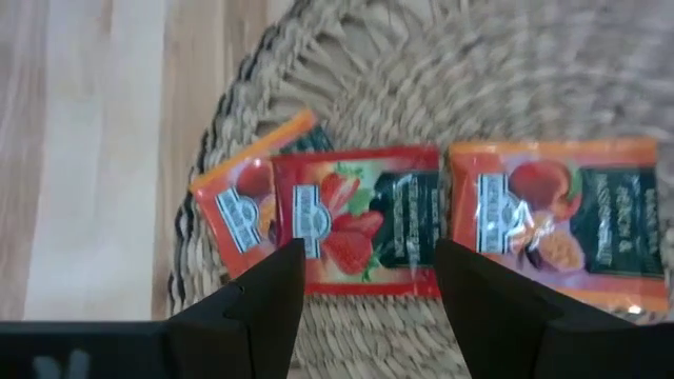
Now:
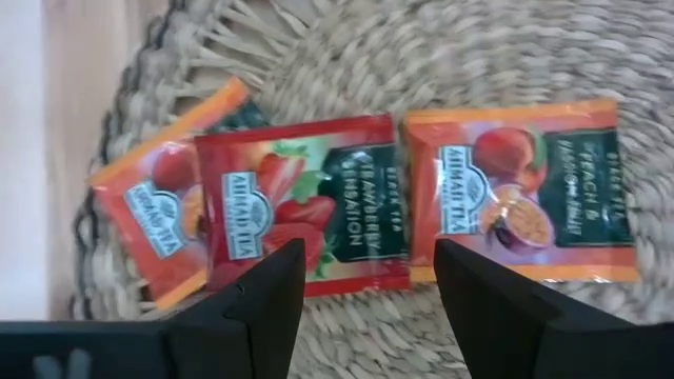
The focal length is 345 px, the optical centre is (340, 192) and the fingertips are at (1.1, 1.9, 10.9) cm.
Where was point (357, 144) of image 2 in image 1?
[406, 169]
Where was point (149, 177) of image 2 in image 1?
[234, 185]
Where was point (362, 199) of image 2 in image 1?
[408, 216]
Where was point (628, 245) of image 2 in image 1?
[658, 277]
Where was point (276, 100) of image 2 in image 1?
[339, 126]
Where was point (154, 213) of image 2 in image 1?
[237, 214]
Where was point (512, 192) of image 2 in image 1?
[545, 219]
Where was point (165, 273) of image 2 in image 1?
[242, 264]
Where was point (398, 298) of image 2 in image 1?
[433, 304]
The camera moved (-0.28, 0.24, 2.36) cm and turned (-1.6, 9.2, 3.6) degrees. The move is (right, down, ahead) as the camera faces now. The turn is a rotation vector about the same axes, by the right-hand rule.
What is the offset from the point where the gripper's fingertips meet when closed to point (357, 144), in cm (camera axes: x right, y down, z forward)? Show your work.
Same point in image 1: (406, 169)
Lens distortion: small
Without the rotation = (406, 169) rotated by (1.6, -9.2, -3.6) degrees = (348, 157)
Shift in y = 157 - 144 = 13 px
Pixels from centre = 157 - 192 = -35 px
Depth = (focal length * move down - pixels from centre * move ahead) / shift = (345 * 0.24 - (-35) * 2.36) / 13 = (82.8 - (-82.6)) / 13 = 165.4 / 13 = 12.7 cm
Right of the camera = (x - centre x) * depth / focal length = (357 - 340) * 12.7 / 345 = 0.6 cm
Down from the camera = (y - centre y) * depth / focal length = (144 - 192) * 12.7 / 345 = -1.8 cm
Offset = (right, down, depth) - fingertips = (0.6, -1.8, 12.7) - (1.1, 1.9, 10.9) = (-0.5, -3.7, 1.8) cm
Between the fingers? no
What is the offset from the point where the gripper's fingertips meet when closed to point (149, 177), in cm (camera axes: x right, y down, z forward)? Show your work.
Same point in image 1: (234, 185)
Lens distortion: small, but there's too little parallax to triangulate reliably
Estimated depth: about 13.8 cm
Right of the camera: about -7.8 cm
Down from the camera: about -0.6 cm
Offset = (right, down, depth) - fingertips = (-7.8, -0.6, 13.8) - (1.1, 1.9, 10.9) = (-8.9, -2.5, 2.9) cm
Between the fingers? no
